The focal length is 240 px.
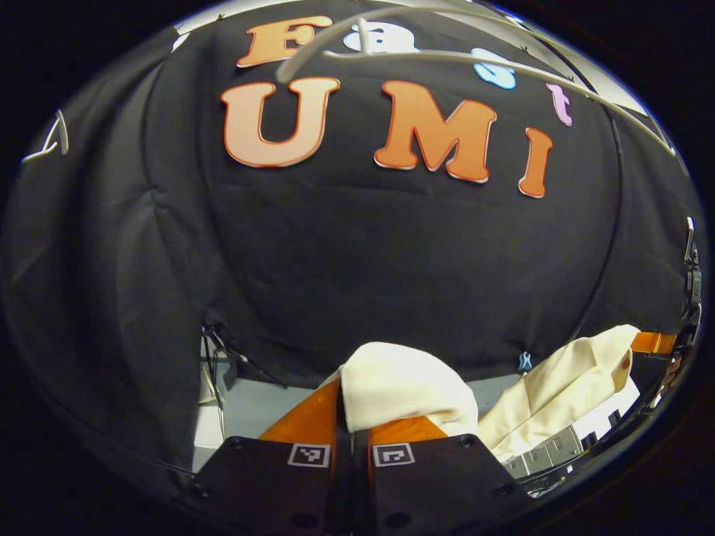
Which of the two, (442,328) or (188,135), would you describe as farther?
(442,328)

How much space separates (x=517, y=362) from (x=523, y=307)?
0.612m

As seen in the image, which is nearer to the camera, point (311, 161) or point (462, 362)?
point (311, 161)

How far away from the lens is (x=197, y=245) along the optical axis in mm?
677

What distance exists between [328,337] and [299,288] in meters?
0.299

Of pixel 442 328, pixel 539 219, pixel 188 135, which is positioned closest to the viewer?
pixel 188 135

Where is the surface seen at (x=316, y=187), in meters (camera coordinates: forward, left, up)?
(0.620, 0.114, 0.255)

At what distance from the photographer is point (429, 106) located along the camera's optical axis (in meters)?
0.491

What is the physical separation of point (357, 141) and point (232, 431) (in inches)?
53.27

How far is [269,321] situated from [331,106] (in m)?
0.882

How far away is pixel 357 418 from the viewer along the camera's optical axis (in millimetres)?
91

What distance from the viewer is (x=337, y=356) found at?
102.9 cm

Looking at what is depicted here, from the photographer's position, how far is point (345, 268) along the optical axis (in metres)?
0.768

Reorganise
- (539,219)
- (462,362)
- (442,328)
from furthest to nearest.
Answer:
(462,362), (442,328), (539,219)

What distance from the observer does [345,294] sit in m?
0.828

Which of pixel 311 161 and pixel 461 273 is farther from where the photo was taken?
pixel 461 273

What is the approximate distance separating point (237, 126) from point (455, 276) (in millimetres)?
910

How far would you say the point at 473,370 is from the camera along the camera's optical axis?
3.915 feet

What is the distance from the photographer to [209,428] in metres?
0.668

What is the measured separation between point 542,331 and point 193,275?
1869 millimetres

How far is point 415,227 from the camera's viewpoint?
2.305ft

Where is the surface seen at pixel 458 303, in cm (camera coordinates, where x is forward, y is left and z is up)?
(88.8, -40.6, -16.0)

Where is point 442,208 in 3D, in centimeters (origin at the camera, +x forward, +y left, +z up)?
(67.4, -26.0, 20.5)
